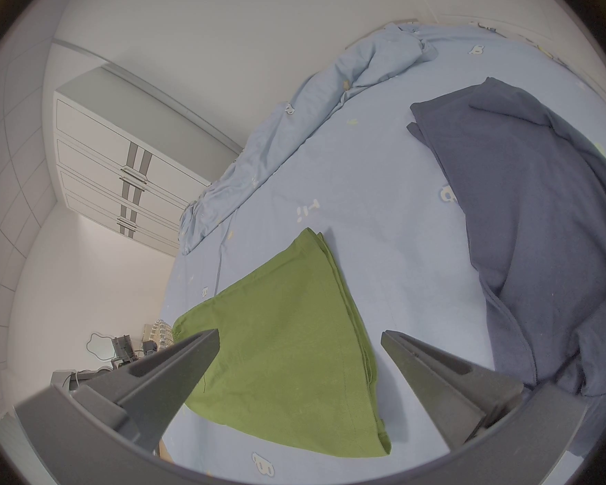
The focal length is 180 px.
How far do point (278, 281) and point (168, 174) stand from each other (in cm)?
132.7

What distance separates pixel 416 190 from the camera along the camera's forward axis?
18.6cm

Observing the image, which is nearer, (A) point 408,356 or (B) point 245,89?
(A) point 408,356

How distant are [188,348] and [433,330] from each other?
0.176m

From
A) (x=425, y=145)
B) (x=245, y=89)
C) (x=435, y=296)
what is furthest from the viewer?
(x=245, y=89)

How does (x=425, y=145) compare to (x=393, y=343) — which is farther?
(x=425, y=145)

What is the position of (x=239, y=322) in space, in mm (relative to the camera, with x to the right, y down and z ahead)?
(-105, 131, 268)

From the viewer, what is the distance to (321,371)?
157mm

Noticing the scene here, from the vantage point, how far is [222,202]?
2.049 ft

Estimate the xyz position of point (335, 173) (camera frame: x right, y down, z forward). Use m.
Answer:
(0.057, -0.120, 0.299)

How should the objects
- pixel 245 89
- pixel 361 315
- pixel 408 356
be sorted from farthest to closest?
pixel 245 89 → pixel 361 315 → pixel 408 356

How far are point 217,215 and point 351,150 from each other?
56.3cm

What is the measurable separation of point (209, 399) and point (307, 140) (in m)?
0.615

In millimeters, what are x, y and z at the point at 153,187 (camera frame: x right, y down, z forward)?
(-1168, -445, 1103)

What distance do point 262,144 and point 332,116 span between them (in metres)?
0.227

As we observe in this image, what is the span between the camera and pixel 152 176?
1.024 m

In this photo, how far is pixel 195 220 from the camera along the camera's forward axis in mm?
843

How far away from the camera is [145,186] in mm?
1082

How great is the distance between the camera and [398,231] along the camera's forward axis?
0.184 meters

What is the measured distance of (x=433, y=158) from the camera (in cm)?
18.3

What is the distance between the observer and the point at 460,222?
0.140 metres

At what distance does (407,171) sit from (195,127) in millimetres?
1652

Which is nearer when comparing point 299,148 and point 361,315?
point 361,315
